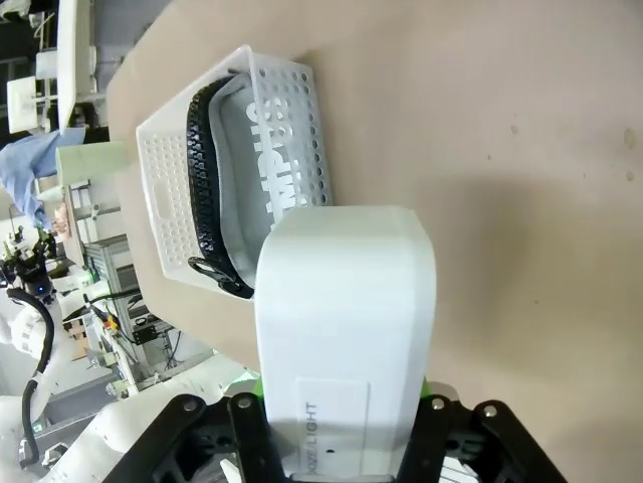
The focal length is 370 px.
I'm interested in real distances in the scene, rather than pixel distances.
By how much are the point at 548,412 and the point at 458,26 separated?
11.08 inches

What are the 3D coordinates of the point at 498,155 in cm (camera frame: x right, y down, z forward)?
(11.6, -6.2, 20.7)

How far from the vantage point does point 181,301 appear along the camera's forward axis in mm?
631

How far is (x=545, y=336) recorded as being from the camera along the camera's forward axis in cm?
21.3

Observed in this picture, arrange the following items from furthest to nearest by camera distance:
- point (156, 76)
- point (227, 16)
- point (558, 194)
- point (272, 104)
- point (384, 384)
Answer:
point (156, 76) > point (227, 16) > point (272, 104) > point (558, 194) > point (384, 384)

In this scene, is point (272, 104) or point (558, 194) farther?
point (272, 104)

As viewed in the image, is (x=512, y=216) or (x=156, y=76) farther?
(x=156, y=76)

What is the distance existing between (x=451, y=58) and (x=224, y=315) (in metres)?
0.437

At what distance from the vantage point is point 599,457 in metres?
0.188

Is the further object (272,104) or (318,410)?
(272,104)

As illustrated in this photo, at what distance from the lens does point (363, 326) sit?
0.272ft

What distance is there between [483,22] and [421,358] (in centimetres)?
21.0

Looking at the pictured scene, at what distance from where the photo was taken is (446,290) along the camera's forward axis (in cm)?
26.5

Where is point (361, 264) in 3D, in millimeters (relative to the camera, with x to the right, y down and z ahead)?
(11, 3, 84)

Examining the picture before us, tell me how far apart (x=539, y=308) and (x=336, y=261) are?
195 mm

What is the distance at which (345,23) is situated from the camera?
0.846 feet

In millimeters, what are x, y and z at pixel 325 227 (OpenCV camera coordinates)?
(3, -7, 98)

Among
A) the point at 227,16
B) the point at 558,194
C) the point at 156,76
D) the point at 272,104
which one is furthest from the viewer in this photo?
the point at 156,76

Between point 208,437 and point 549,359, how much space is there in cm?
23.0

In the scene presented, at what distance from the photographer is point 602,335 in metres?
0.180

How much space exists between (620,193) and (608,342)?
0.315ft

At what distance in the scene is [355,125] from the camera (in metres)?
0.284

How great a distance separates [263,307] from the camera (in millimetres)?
85
